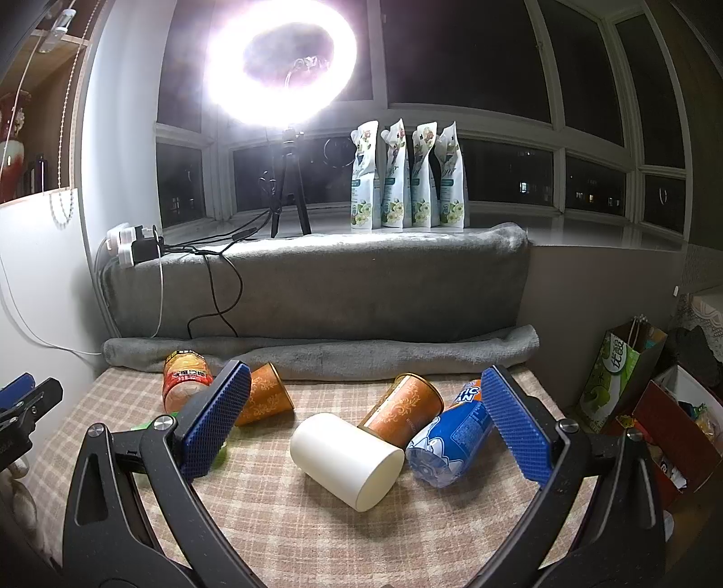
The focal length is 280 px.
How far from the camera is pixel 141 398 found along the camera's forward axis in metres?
0.330

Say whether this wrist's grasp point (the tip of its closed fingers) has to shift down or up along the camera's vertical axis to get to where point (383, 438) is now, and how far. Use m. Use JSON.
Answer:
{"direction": "down", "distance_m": 0.117}

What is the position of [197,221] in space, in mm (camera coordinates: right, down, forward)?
(-661, -262, 958)

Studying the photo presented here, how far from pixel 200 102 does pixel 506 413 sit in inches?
53.88

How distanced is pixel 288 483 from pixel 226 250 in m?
0.345

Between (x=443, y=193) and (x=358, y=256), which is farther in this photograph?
(x=443, y=193)

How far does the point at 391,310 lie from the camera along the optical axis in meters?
0.423

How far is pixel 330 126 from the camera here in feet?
3.252

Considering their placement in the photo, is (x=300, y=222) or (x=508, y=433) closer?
(x=508, y=433)

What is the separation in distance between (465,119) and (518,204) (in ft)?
1.527

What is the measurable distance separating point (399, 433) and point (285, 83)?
0.570 metres

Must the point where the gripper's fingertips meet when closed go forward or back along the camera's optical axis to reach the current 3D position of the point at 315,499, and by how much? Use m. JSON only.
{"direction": "forward", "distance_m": 0.090}

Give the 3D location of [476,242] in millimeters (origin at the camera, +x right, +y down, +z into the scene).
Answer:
(172, -68, 393)

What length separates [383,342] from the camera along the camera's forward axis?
0.412m

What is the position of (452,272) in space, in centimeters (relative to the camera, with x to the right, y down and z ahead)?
(13.4, -2.2, 40.2)

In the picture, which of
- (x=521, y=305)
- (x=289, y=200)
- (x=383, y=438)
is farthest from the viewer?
(x=289, y=200)

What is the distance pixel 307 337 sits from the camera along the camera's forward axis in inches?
17.25

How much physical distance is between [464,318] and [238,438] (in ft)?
1.240

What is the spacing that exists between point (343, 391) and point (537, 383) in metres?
0.295

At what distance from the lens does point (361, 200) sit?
540mm

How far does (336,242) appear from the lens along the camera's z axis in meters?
0.399

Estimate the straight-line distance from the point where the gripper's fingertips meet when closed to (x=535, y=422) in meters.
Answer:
0.082

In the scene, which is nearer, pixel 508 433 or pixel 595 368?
pixel 508 433

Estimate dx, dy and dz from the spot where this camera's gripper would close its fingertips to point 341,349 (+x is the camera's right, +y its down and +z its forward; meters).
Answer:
(-0.032, 0.056, 0.278)

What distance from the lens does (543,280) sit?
1.328 feet

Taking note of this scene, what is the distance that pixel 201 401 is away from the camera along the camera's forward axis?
77 millimetres

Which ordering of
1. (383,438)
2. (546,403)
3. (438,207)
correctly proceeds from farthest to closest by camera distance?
(438,207), (546,403), (383,438)
